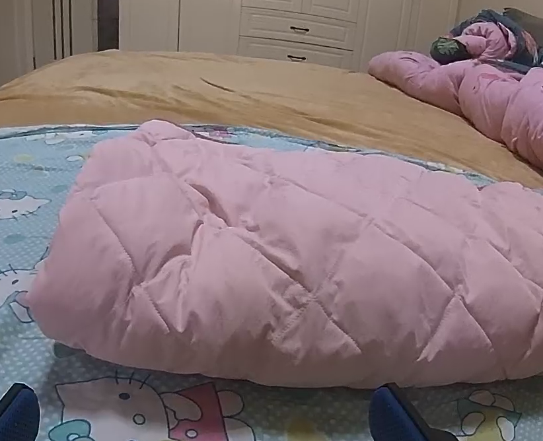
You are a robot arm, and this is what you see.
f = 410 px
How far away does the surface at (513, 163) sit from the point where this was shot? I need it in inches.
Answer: About 38.1 inches from the camera.
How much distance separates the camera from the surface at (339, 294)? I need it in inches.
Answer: 9.0 inches from the camera.
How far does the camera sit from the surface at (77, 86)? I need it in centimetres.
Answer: Approximately 93.6 centimetres.
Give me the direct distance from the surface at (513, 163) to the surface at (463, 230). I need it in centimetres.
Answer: Around 87.3 centimetres.
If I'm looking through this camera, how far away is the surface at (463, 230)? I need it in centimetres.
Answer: Close to 28.9 centimetres.
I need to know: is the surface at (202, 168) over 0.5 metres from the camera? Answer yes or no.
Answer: No
